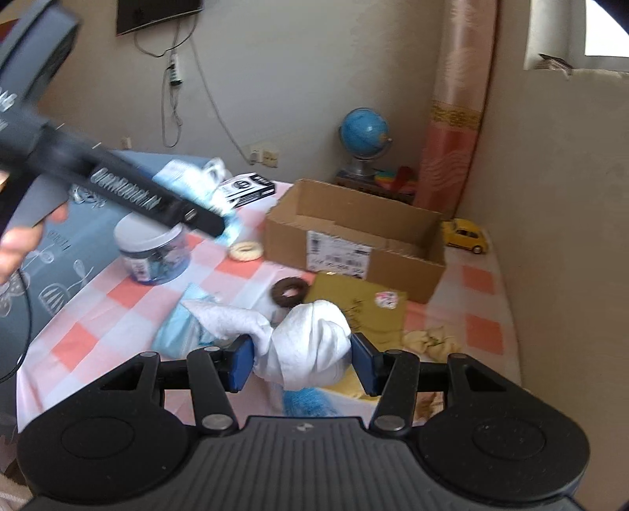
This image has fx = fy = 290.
Point (352,424) has a depth from the camera of 2.4 inches.
The range offset of point (344,182) beyond point (453,144) is 15.4 inches.
The estimated depth of point (197,360) from the camera is 3.6 inches.
The depth gap between point (346,83) and the farther point (173,86) is 8.6 inches.
The Euclidean distance from point (352,424) to point (344,182) measures 44.9 inches.
